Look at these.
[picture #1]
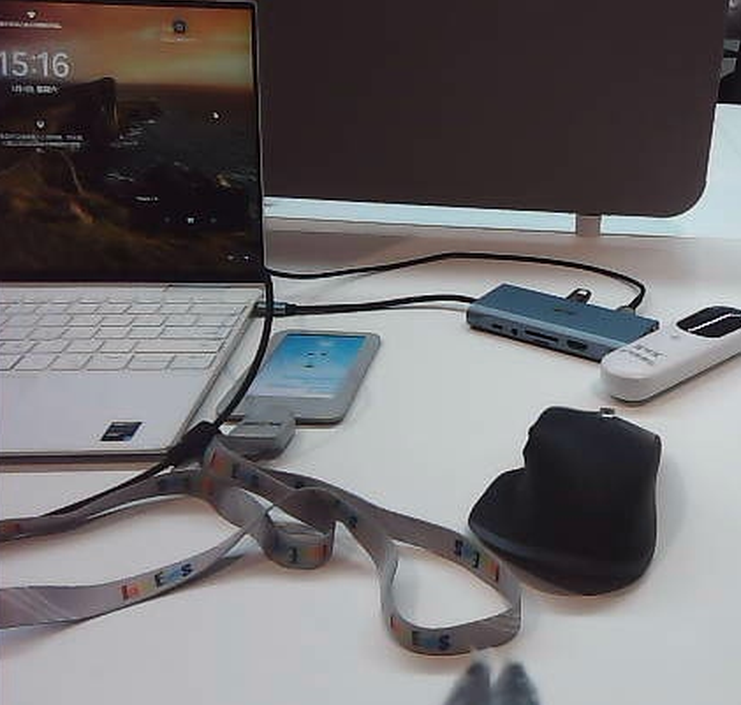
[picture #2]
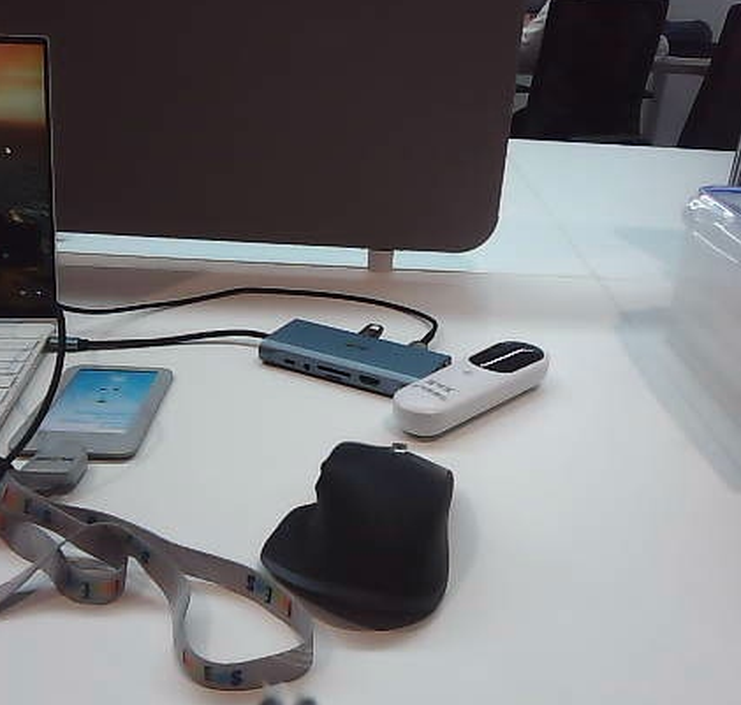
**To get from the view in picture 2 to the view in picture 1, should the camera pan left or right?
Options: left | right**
left

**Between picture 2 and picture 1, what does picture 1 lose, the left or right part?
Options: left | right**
right

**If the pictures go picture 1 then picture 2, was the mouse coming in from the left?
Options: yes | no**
no

